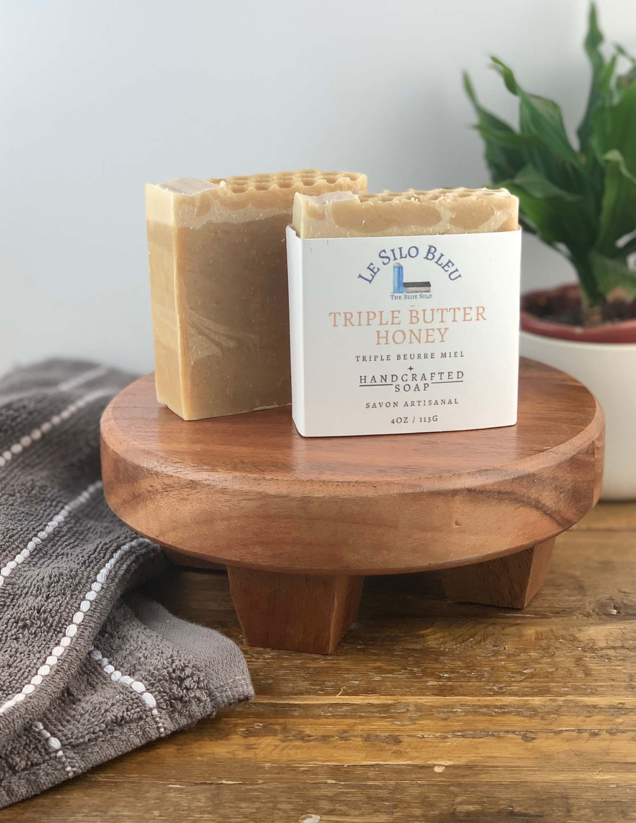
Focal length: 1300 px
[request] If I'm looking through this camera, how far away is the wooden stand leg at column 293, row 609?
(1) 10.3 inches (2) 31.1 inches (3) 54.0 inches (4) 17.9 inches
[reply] 4
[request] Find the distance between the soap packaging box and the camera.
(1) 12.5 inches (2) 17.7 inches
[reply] 2
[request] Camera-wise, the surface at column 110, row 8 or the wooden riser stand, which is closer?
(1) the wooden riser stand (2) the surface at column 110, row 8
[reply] 1
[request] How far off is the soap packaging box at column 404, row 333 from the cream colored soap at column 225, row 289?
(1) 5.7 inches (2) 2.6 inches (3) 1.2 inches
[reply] 2
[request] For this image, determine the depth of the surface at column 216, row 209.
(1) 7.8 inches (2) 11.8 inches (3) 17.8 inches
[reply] 3
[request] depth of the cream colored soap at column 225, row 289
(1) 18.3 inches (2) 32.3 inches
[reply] 1
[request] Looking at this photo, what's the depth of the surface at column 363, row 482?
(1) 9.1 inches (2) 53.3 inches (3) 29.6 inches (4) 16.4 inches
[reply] 4
